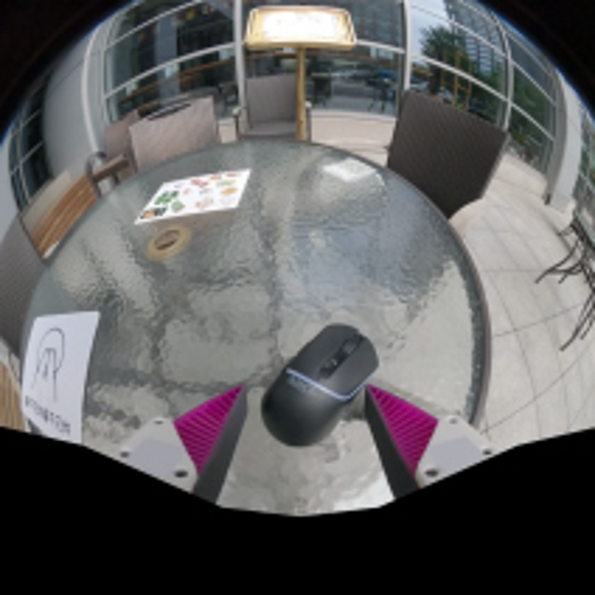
Q: distance from camera to the point at (x=164, y=155) in cm? Return JSON.
A: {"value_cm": 99.1}
Q: distance from camera to the point at (x=371, y=102) in cm? Return JSON.
A: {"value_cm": 241.0}
Q: distance from camera to the point at (x=150, y=164) in cm? Return JSON.
A: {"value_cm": 97.6}
Q: distance from camera to the point at (x=270, y=276) in cm? Return JSON.
A: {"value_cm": 28.7}
Q: distance from camera to the point at (x=422, y=259) in cm? Return JSON.
A: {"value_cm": 29.9}
Q: distance from camera to the point at (x=231, y=318) in cm? Return JSON.
A: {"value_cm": 25.4}
Q: Please estimate how far the point at (x=231, y=318) lies from the point at (x=270, y=276). (in cm) Return JSON.
A: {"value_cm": 6.9}
Q: At what distance from the camera does the point at (x=464, y=301) appear in cm? Return JSON.
A: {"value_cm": 25.6}
